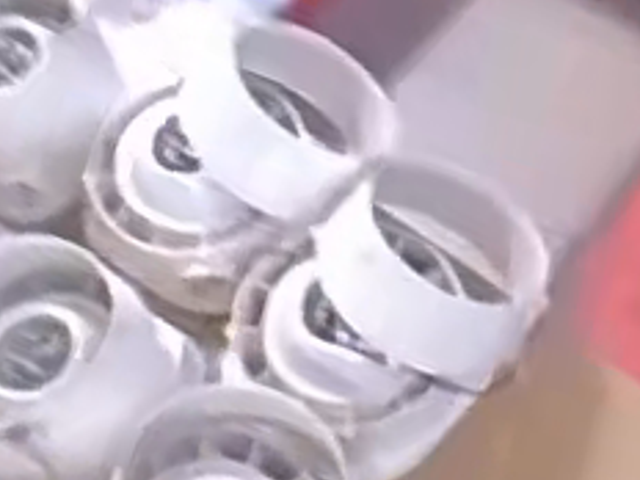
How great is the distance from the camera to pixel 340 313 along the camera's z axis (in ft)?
2.839

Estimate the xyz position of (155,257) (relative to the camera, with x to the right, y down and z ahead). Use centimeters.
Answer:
(-9.3, 1.0, 93.1)

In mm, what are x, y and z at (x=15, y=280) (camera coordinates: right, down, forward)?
(-164, 21, 886)

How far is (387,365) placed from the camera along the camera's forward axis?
2.807ft

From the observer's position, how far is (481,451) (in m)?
0.851

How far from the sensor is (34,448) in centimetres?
83.2

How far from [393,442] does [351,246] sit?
0.359ft

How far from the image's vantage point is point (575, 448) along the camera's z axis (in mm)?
854

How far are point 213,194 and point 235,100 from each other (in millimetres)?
63

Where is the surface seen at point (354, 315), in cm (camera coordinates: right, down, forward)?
(1.9, 4.1, 86.3)

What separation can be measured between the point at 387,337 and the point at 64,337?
0.180m

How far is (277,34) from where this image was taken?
987 mm

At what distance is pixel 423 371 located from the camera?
0.853 metres

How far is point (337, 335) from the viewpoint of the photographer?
2.835 ft

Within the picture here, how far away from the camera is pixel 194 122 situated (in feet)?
3.017
